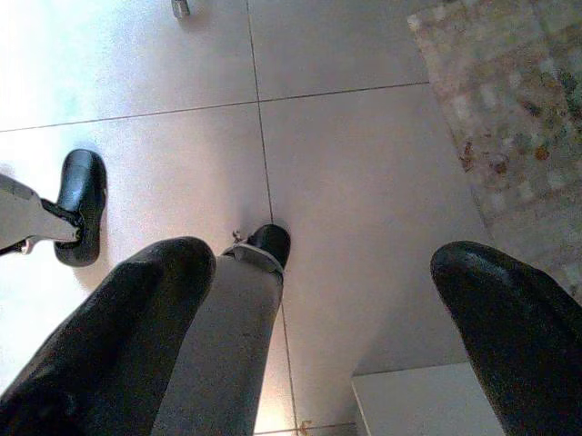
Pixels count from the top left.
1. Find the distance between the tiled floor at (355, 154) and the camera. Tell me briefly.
Roughly 24.0 inches.
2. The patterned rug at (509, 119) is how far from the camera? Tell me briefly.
Around 24.1 inches.
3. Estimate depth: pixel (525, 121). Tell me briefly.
Pixel (525, 121) sits about 24.1 inches away.
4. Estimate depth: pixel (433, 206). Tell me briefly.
It's 24.2 inches away.
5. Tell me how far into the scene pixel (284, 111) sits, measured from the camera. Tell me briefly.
I'd say 23.8 inches.
